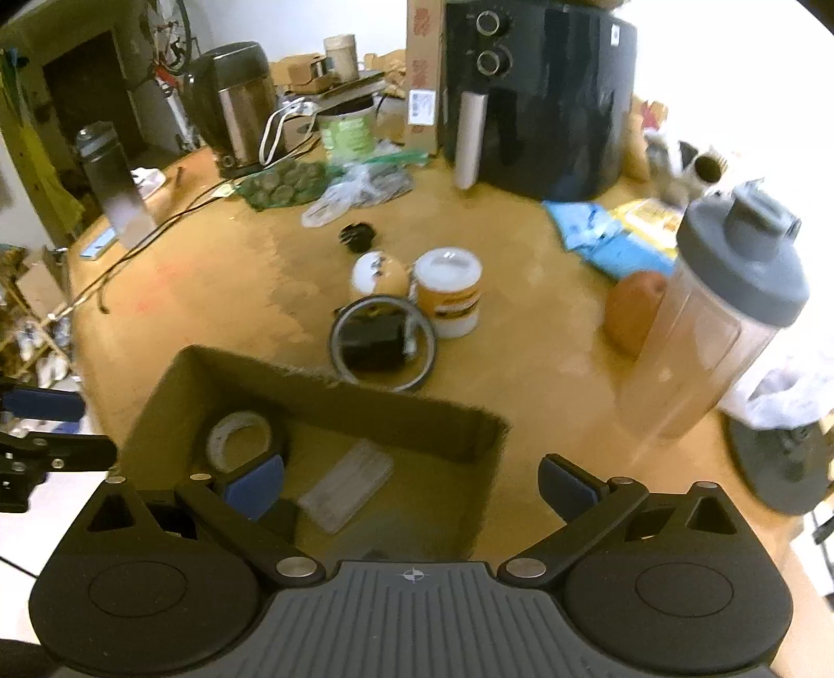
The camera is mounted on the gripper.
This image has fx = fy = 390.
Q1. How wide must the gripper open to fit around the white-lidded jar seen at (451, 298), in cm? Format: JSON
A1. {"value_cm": 5.9}

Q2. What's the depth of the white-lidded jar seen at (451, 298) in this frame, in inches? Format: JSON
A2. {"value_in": 12.0}

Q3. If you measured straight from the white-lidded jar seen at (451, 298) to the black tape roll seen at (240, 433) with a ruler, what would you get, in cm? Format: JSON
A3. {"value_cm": 20.0}

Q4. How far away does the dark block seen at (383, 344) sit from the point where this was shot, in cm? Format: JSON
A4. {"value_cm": 29.9}

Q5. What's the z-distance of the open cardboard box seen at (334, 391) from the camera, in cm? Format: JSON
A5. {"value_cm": 24.2}

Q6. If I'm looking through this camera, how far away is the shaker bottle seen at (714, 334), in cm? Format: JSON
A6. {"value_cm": 16.9}

